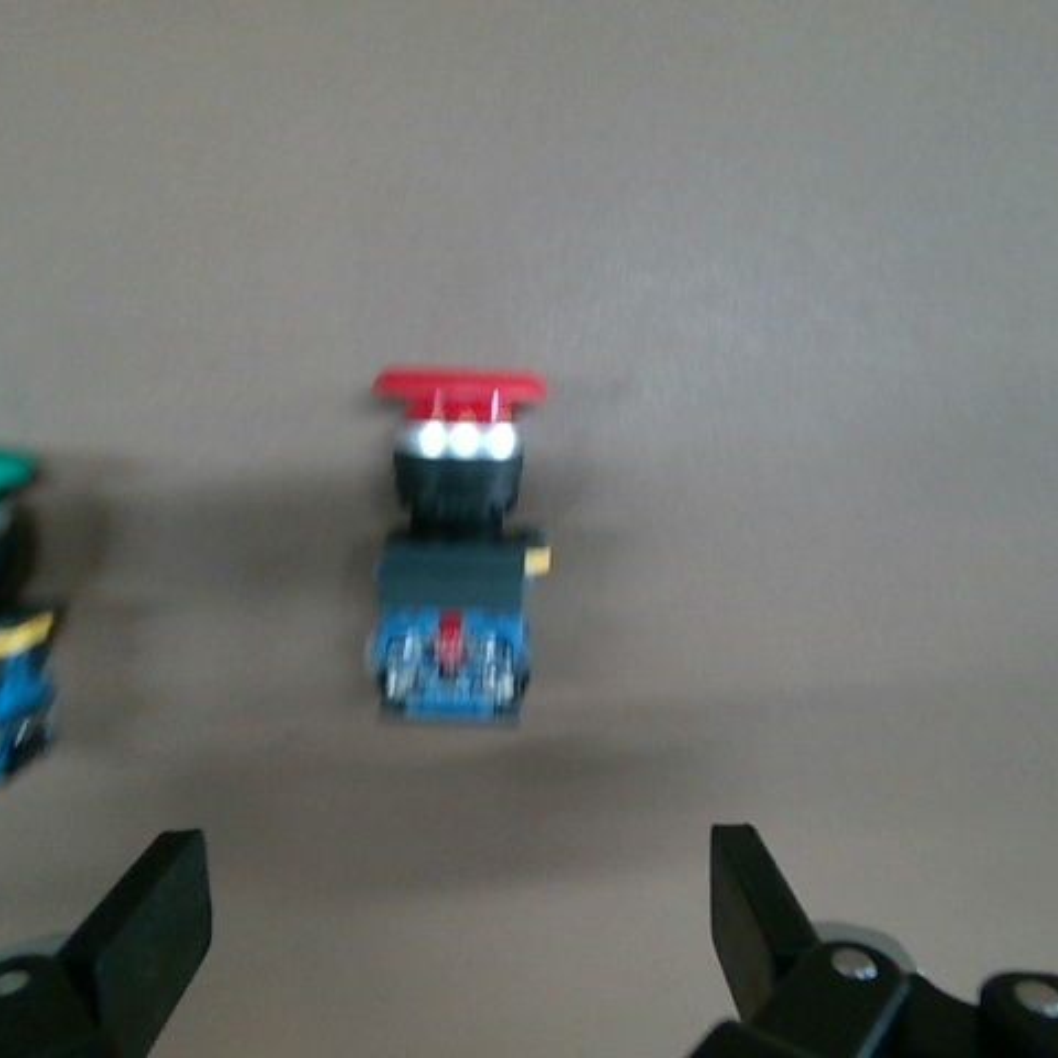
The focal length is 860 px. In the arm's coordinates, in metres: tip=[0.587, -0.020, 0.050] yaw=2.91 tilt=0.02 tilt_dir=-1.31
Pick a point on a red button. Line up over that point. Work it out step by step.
Red button: pixel (459, 552)
Going straight down, the gripper lands at: (475, 735)
Offset right in the picture ~ -0.001 m
Offset up in the picture ~ 0.052 m
Picture right, in the arm's axes = (cos(yaw), sin(yaw)) = (cos(2.91), sin(2.91)) = (-0.973, 0.230)
Picture up, in the arm's axes = (-sin(yaw), cos(yaw)) = (-0.230, -0.973)
Move = offset right * picture right + offset up * picture up = -0.001 * (-0.973, 0.230) + 0.052 * (-0.230, -0.973) = (-0.011, -0.051) m
Goal = tip + move = (0.587, -0.020) + (-0.011, -0.051) = (0.576, -0.071) m
Length of the move = sqrt((-0.011)**2 + (-0.051)**2) = 0.052 m
Lined up before moving (within 0.02 m)? 0.052 >= 0.02, so no
